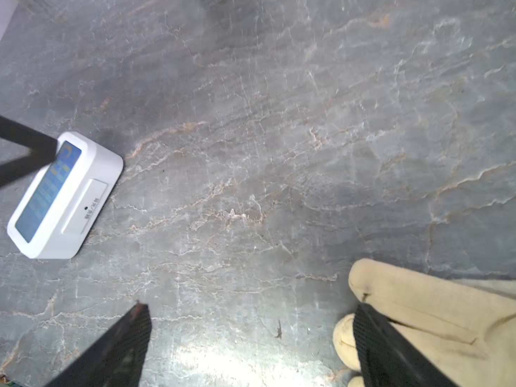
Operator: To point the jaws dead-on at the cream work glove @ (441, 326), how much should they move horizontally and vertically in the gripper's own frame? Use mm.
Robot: It's 128 mm to the right and 64 mm down.
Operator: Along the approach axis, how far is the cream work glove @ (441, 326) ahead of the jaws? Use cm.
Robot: Around 4.2 cm forward.
